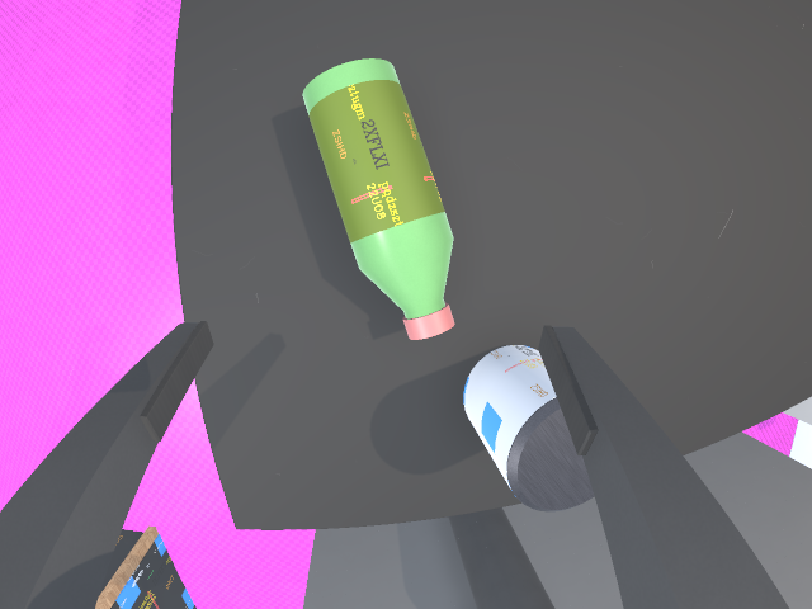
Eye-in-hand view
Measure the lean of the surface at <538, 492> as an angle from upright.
90 deg.
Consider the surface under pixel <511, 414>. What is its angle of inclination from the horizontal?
90 deg.
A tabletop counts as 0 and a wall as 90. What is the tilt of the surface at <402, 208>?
6 deg.
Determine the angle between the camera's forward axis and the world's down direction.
9 deg.
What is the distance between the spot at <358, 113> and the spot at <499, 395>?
7 in.
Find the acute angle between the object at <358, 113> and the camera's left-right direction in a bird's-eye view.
72 deg.
